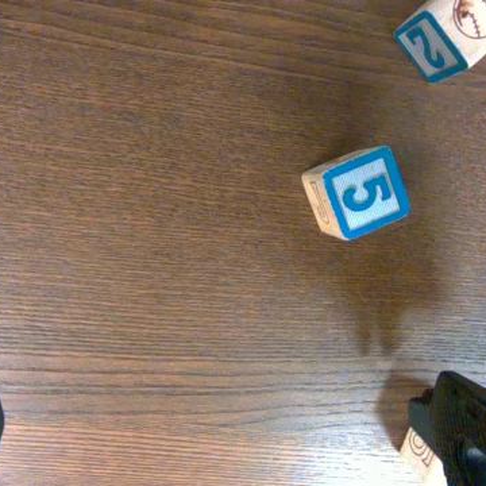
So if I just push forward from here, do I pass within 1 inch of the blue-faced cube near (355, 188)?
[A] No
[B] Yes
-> [A] No
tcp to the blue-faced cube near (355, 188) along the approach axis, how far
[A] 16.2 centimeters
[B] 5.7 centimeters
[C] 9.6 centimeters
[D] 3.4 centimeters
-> [C] 9.6 centimeters
